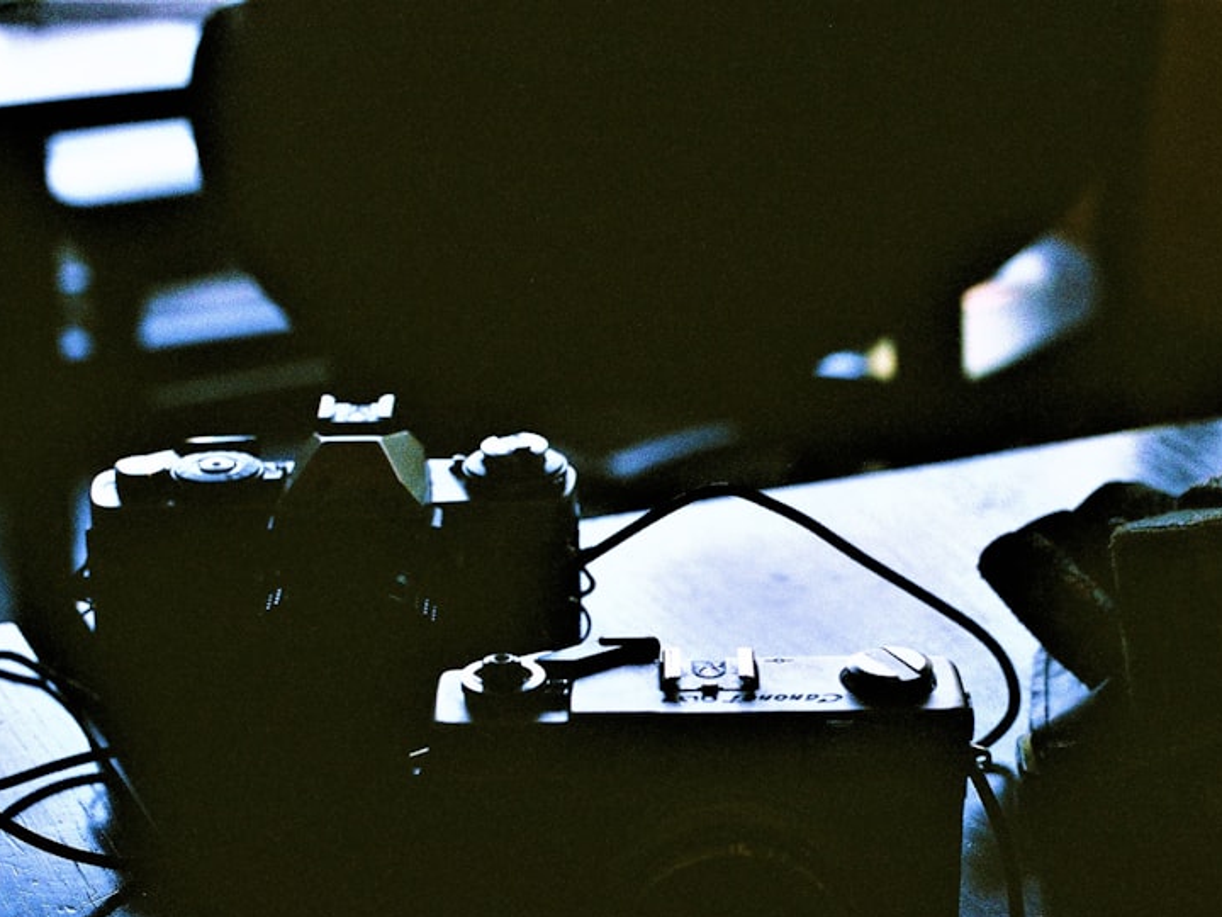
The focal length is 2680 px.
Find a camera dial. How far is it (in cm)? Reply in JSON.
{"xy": [516, 462], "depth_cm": 71.4}
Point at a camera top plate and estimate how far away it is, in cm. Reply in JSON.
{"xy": [705, 686], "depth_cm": 63.6}
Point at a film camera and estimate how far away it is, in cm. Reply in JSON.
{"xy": [314, 596], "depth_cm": 70.4}
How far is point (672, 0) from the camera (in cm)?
93.3
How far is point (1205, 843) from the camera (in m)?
0.709
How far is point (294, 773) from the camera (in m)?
0.733
